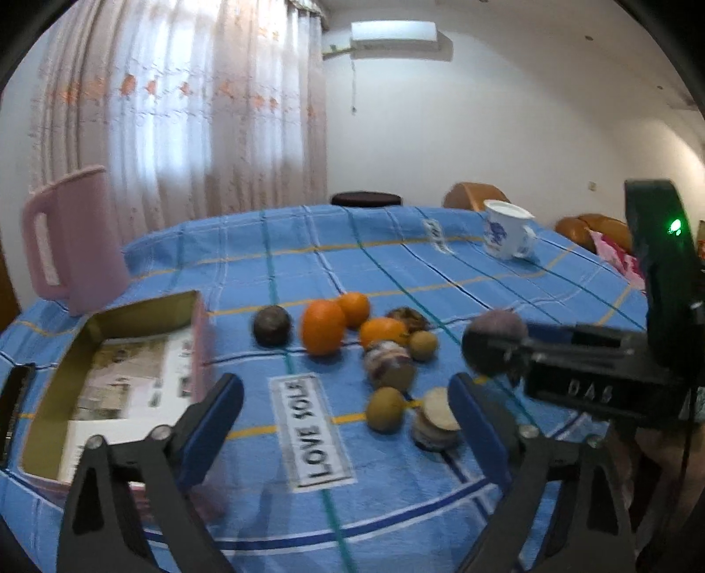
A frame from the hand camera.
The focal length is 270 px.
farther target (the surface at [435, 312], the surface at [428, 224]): the surface at [428, 224]
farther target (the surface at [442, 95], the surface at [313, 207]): the surface at [442, 95]
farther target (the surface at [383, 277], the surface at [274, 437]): the surface at [383, 277]
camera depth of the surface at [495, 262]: 427 mm
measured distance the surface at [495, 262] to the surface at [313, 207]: 348 mm
